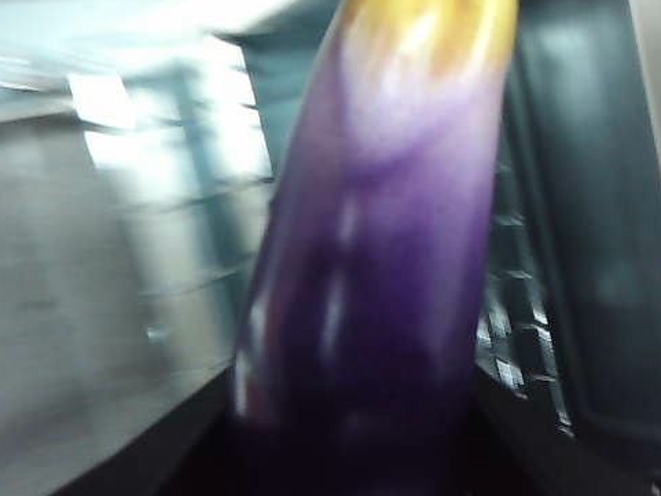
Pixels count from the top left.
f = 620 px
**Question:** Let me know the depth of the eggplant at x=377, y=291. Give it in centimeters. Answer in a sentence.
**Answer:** The distance from the camera to the eggplant at x=377, y=291 is 8.4 cm.

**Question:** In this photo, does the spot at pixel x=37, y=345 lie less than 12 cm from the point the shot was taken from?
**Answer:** no

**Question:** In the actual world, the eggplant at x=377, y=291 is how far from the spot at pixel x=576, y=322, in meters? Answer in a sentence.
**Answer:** The vector from the eggplant at x=377, y=291 to the spot at pixel x=576, y=322 has a length of 0.241 m.

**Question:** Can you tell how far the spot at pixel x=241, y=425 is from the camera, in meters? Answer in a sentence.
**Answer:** The spot at pixel x=241, y=425 appears at a camera distance of 0.090 m.

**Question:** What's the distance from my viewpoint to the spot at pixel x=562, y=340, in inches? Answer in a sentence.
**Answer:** From where the picture was taken, the spot at pixel x=562, y=340 is about 11.9 in away.

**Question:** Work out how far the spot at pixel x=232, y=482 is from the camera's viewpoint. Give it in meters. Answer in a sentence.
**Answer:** The depth of the spot at pixel x=232, y=482 is 0.095 m.

